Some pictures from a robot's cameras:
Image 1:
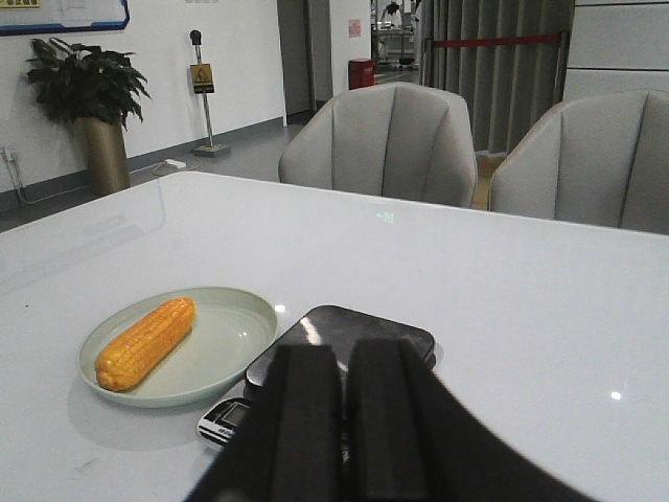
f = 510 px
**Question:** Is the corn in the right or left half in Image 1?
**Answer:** left

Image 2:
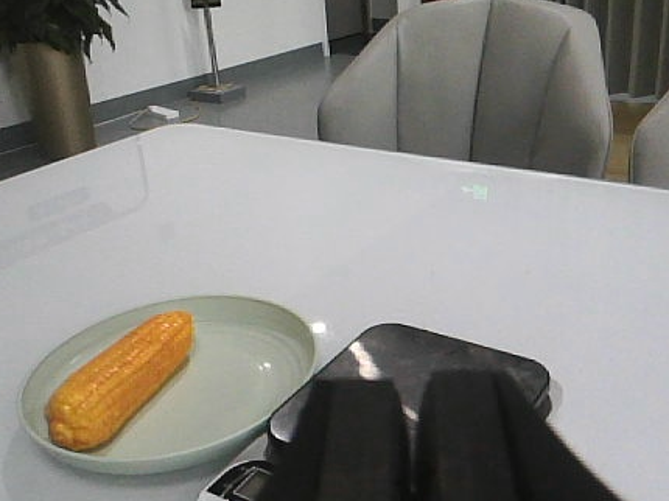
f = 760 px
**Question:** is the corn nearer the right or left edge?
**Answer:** left

